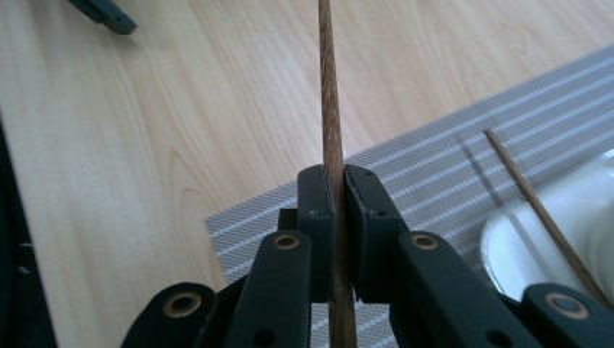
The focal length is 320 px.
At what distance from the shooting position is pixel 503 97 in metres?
0.239

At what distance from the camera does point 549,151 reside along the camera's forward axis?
228mm

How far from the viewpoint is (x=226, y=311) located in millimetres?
63

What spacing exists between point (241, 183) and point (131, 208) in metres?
0.073

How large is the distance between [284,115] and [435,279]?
183 millimetres

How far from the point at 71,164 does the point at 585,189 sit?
35.5 cm

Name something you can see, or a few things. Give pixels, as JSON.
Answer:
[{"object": "chopstick", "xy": [330, 109]}]

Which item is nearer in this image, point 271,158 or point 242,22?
point 271,158

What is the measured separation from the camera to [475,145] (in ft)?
0.744

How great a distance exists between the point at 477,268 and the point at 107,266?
0.768 ft

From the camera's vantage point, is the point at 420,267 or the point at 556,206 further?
the point at 556,206

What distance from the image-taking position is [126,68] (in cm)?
23.4

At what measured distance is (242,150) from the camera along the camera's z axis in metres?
0.219

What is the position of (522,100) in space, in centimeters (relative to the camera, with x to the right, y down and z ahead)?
(16.6, -5.6, 23.9)

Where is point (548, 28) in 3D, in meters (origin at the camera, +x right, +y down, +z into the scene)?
(0.201, -0.121, 0.259)

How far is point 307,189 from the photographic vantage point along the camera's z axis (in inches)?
3.62

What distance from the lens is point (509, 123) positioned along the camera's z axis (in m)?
0.233
